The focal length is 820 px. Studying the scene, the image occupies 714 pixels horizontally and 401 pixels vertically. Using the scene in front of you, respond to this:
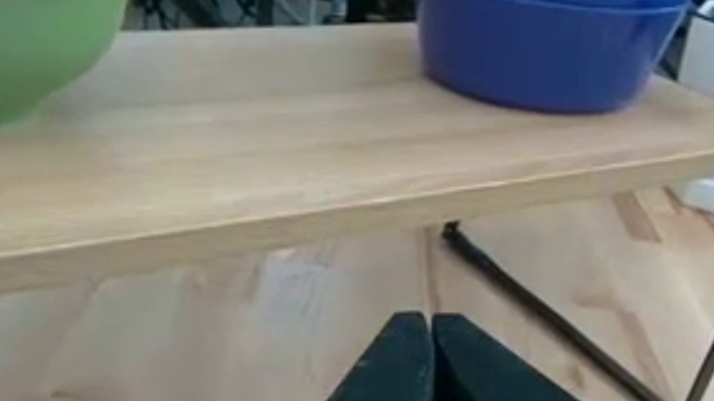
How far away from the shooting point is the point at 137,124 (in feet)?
0.920

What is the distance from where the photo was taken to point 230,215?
0.226 meters

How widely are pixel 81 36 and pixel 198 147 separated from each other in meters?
0.049

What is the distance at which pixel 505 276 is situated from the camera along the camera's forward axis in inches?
19.42

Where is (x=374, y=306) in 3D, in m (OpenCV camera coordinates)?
(0.010, 0.059, 0.455)

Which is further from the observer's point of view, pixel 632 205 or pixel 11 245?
pixel 632 205

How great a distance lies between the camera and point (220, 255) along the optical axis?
22.4 centimetres

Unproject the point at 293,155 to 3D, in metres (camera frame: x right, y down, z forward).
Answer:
(-0.020, -0.015, 0.267)

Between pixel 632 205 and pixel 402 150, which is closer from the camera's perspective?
pixel 402 150

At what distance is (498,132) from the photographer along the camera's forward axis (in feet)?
0.999

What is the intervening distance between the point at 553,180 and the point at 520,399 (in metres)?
0.205

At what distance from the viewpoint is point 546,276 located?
1.661ft

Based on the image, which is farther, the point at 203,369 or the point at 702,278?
the point at 702,278

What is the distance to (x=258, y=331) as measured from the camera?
425 millimetres

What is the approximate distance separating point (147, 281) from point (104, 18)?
0.225 meters

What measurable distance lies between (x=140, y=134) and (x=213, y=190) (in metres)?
0.048

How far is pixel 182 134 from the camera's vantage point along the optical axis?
0.274m
